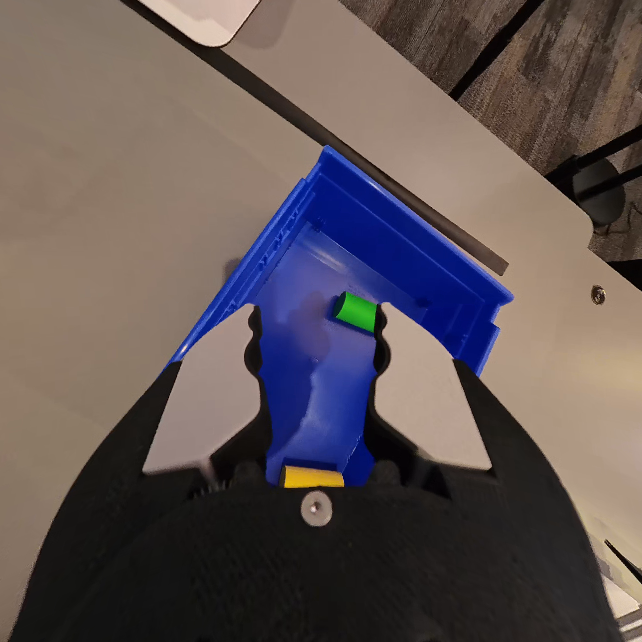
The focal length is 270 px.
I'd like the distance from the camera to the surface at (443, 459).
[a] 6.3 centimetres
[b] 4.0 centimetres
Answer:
a
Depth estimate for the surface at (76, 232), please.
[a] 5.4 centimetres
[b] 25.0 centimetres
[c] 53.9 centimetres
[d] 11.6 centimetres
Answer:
b
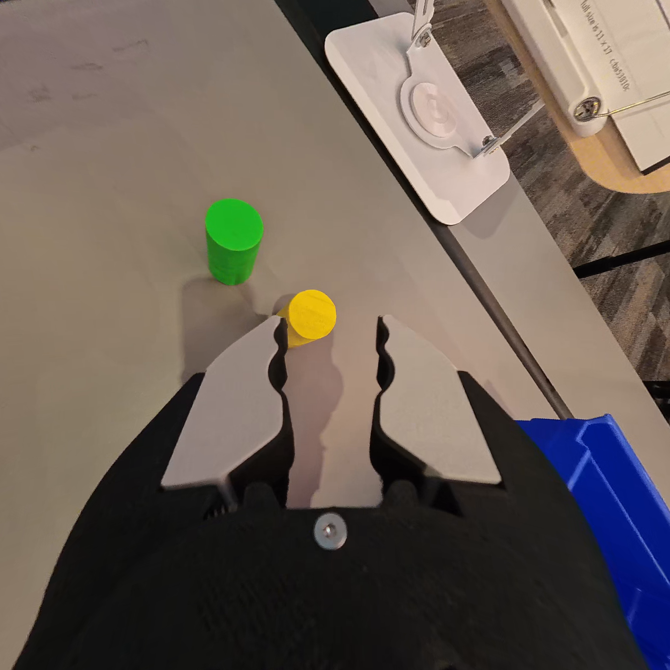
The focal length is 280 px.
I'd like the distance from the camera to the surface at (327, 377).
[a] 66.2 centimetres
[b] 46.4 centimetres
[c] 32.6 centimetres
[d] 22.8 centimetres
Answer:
d
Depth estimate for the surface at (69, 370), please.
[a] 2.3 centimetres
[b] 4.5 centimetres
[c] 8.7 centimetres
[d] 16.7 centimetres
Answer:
d
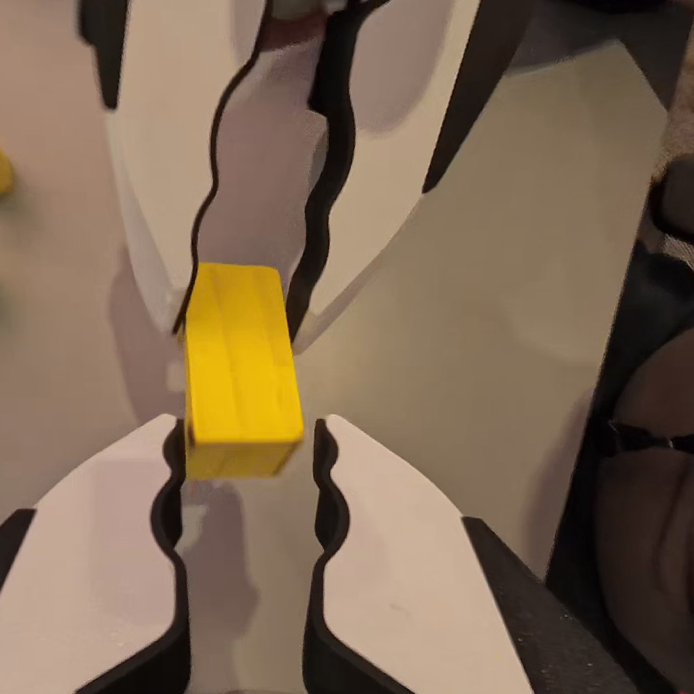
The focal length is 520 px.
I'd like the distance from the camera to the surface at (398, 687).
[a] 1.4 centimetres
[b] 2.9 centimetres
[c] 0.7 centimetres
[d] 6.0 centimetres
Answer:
d
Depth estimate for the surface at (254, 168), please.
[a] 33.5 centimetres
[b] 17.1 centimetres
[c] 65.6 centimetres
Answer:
a
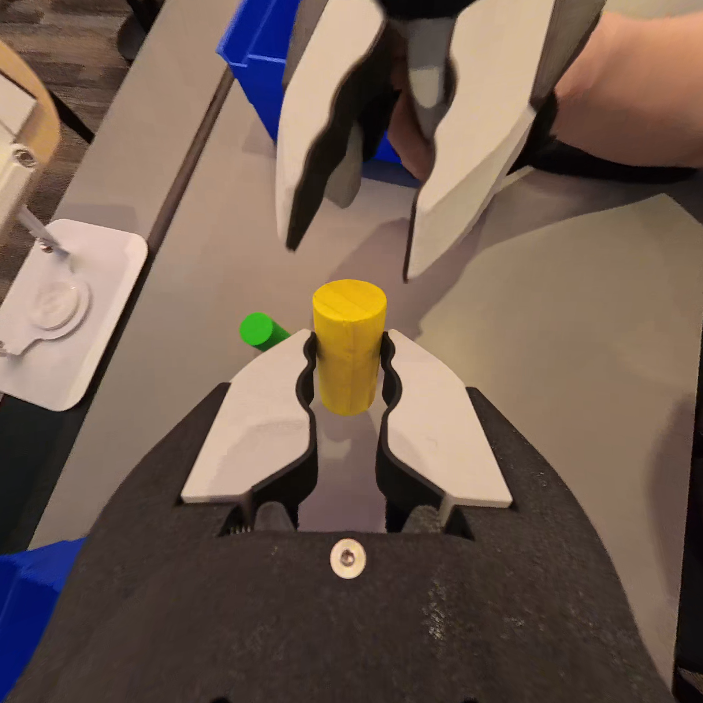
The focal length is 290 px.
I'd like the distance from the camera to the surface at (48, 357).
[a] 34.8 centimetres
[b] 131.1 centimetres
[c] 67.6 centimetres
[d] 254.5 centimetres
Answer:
a
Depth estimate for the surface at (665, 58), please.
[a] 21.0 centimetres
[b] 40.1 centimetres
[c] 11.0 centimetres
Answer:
a
